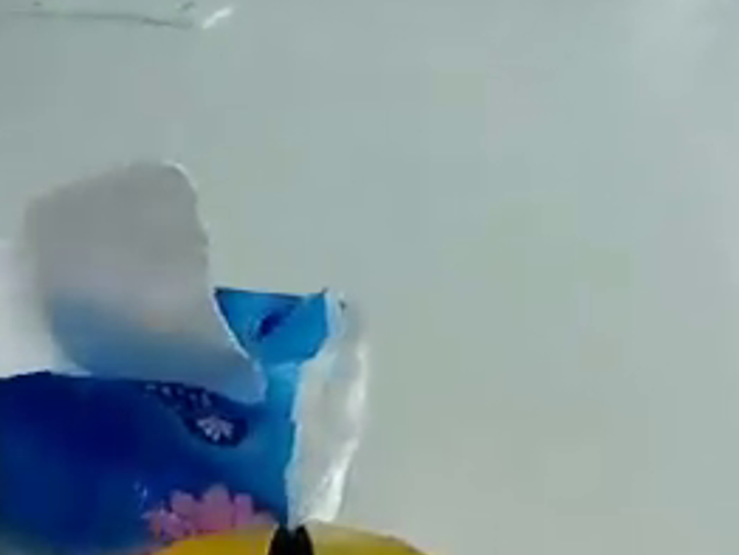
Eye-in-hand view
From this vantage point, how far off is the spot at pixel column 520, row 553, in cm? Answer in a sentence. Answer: The distance between the lens and the spot at pixel column 520, row 553 is 17.7 centimeters.
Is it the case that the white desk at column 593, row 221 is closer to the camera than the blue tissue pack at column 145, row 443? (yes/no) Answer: no
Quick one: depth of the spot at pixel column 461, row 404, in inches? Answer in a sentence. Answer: Along the camera's viewing axis, the spot at pixel column 461, row 404 is 8.6 inches out.
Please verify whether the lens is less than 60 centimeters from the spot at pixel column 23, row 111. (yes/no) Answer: yes
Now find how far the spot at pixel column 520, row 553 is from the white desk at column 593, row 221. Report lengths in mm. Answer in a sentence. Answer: Going straight from the white desk at column 593, row 221 to the spot at pixel column 520, row 553 covers 185 millimeters.
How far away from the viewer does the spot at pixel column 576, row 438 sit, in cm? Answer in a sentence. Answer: The camera sees the spot at pixel column 576, row 438 at a depth of 20.9 centimeters.
